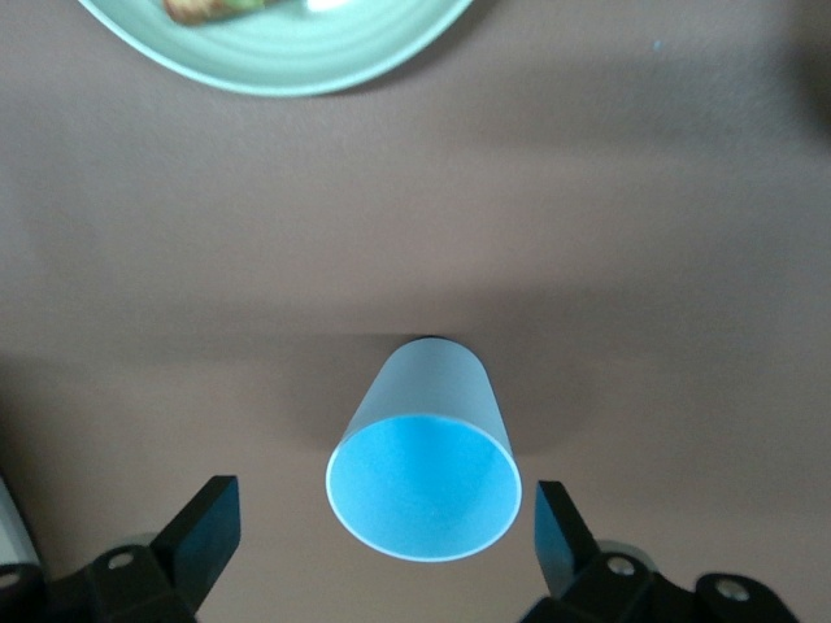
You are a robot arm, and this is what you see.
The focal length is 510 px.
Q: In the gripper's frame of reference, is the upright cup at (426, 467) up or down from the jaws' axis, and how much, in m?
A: down by 0.022 m
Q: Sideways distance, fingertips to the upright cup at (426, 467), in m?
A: right by 0.014 m
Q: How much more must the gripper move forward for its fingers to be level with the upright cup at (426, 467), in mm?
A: 90 mm
